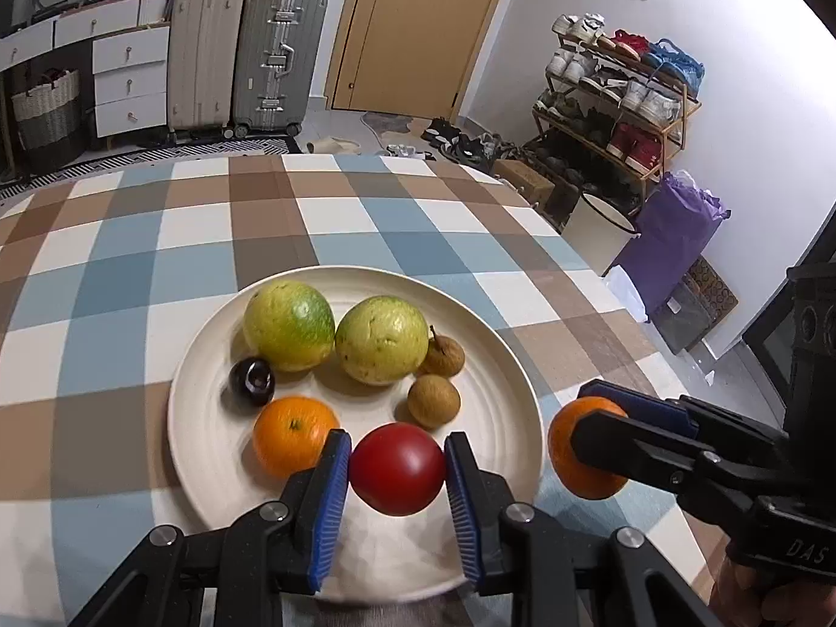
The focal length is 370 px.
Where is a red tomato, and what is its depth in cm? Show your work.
Position in the image: (395, 472)
Edges: (363, 438), (433, 499)
Apparent size = √((433 − 363)² + (499 − 438)²) = 93 px
Physical size ≈ 3.1 cm
Depth = focal length × physical size ÷ apparent size = 370 × 3.1 ÷ 93 = 12.3 cm
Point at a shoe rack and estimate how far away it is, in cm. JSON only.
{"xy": [634, 68], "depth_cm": 96.5}
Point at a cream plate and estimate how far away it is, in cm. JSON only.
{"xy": [385, 559], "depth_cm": 15.6}
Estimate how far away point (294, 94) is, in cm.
142.2
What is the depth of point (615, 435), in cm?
10.7
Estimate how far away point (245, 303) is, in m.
0.214
